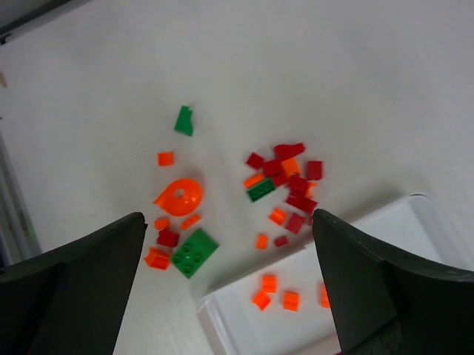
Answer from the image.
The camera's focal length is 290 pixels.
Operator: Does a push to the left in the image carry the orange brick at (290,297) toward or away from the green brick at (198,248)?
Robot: toward
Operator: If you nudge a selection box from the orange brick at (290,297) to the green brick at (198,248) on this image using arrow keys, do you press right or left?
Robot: left
